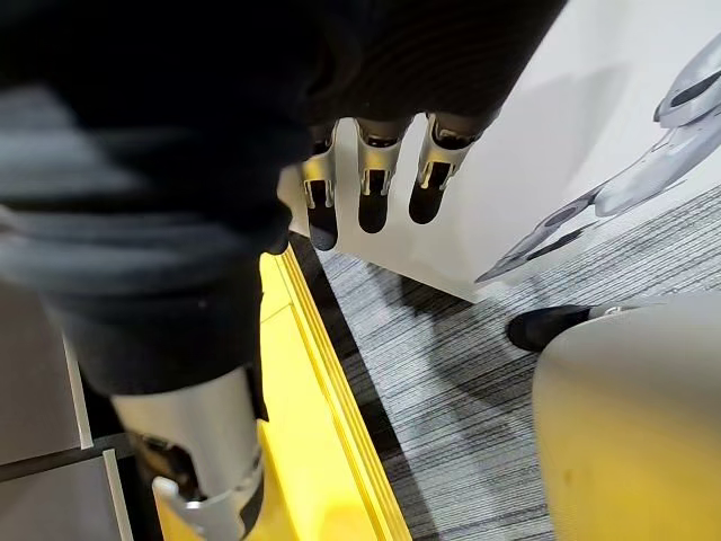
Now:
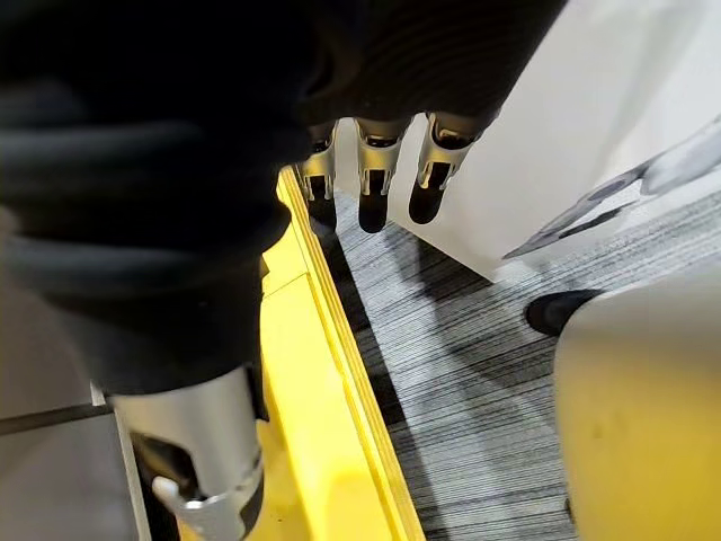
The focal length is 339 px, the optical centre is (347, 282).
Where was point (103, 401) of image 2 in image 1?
[90, 443]
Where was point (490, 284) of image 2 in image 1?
[471, 305]
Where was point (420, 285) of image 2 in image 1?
[404, 309]
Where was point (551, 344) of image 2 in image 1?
[534, 360]
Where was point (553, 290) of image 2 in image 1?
[531, 307]
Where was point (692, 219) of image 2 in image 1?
[655, 234]
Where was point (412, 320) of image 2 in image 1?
[399, 344]
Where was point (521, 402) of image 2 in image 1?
[510, 420]
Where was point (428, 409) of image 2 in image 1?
[421, 433]
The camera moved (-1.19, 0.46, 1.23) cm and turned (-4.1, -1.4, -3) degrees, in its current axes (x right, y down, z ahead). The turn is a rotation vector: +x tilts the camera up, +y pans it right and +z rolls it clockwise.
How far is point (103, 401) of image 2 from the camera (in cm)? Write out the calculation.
In image 1: (90, 443)
Lens distortion: small
Corrected for the turn = (90, 443) rotated by (4.1, 1.4, 3) degrees = (103, 399)
Parallax in y = 399 - 401 = -2 px, too small to triangulate
Depth: about 83.4 cm
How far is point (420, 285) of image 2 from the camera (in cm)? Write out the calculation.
In image 1: (404, 309)
Lens distortion: small
Corrected for the turn = (404, 309) rotated by (4.1, 1.4, 3) degrees = (411, 288)
Parallax in x = 411 - 420 = -9 px, too small to triangulate
Depth: about 61.6 cm
